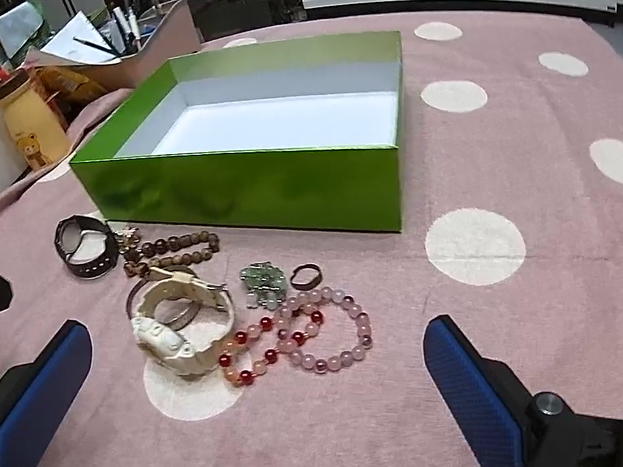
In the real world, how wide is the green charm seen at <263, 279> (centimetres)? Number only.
2.6
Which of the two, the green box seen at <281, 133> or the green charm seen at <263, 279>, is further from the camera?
green box
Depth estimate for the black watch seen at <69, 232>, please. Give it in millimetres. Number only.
348
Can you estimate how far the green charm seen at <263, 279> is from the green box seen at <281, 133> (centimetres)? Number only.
18.5
